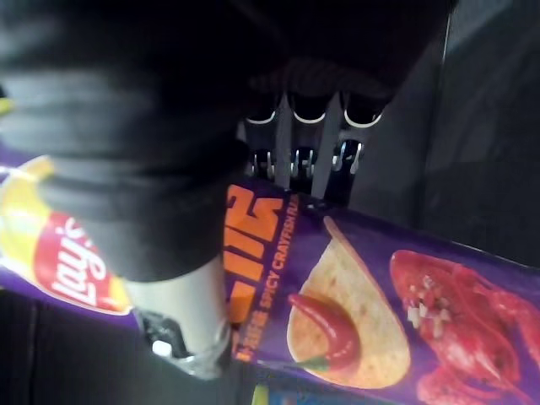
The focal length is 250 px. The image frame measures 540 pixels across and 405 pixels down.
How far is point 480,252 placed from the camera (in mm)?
100

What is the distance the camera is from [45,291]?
88 mm

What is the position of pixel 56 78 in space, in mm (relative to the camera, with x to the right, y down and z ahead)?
(-31, -20, 38)

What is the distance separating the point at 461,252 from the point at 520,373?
0.04m

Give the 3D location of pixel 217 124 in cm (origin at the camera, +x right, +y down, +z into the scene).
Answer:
(-0.9, -1.7, 4.9)

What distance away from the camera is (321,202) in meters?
0.10

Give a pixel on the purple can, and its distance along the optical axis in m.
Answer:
[396,312], 0.088 m

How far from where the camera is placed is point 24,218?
82 mm

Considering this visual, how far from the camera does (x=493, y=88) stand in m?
0.27

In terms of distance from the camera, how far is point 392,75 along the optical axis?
0.07 metres

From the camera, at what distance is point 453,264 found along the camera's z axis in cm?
9.3

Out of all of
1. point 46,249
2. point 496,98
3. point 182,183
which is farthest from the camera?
point 496,98

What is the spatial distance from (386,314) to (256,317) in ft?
0.15

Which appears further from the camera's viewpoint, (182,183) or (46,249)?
(46,249)

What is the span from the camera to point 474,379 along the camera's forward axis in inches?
3.36

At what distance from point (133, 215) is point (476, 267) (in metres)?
0.11

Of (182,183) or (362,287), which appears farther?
(362,287)

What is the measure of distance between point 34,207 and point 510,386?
0.559 feet
